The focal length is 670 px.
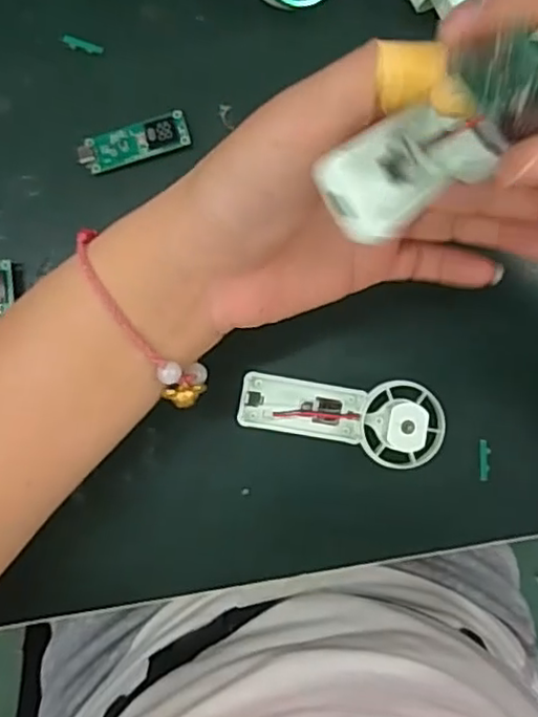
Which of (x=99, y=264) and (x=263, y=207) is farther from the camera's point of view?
(x=99, y=264)

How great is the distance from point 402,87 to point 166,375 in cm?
11.8

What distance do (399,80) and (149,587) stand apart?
0.788 ft

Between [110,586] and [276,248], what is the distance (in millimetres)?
184

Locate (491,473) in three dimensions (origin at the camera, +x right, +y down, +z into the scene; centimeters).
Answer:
(10.8, 5.5, 31.8)

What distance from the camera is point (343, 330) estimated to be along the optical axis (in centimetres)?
32.4

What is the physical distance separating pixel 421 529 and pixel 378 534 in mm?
20

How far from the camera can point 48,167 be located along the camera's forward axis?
1.080ft

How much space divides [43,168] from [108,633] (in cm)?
28.5

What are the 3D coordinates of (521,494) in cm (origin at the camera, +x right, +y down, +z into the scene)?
(12.2, 6.5, 31.6)

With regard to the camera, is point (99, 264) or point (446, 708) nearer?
point (99, 264)

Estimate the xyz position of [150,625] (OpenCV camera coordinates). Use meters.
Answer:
(-0.070, 0.161, 0.433)

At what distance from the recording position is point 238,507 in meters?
0.320

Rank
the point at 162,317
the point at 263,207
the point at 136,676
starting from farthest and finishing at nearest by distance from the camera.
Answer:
the point at 136,676 → the point at 162,317 → the point at 263,207

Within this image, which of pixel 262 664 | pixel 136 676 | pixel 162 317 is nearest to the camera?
pixel 162 317

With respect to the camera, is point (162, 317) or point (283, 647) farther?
point (283, 647)

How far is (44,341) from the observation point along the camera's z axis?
0.223m

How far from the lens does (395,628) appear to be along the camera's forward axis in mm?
359

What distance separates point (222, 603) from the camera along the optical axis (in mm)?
417

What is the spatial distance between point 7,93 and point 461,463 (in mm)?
281

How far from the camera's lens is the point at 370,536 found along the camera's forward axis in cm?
32.1

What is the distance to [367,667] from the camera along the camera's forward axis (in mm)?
335

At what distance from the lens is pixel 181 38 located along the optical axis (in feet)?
1.074
